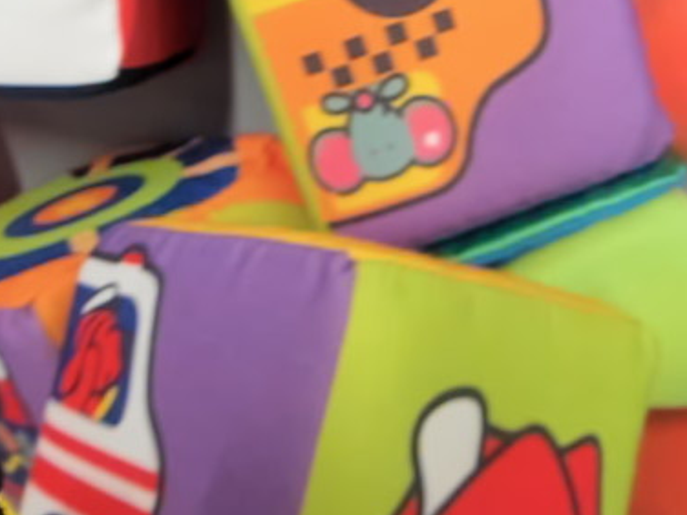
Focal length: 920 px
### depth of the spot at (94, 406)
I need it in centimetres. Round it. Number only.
15

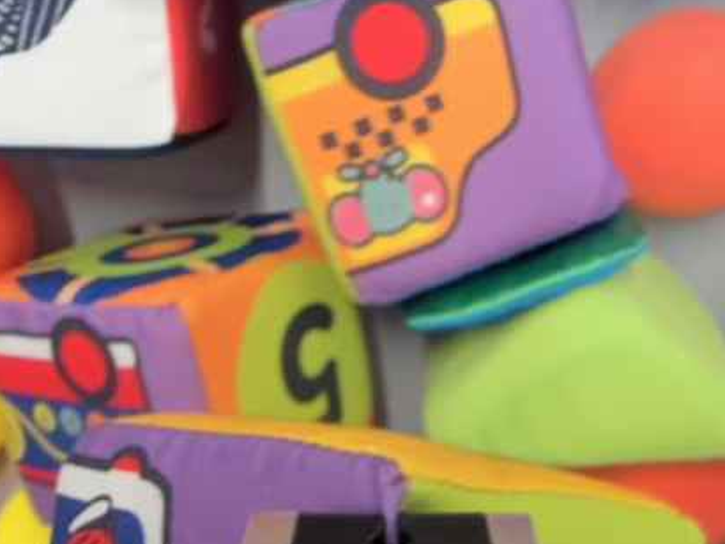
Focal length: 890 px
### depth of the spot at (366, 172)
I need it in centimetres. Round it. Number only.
22

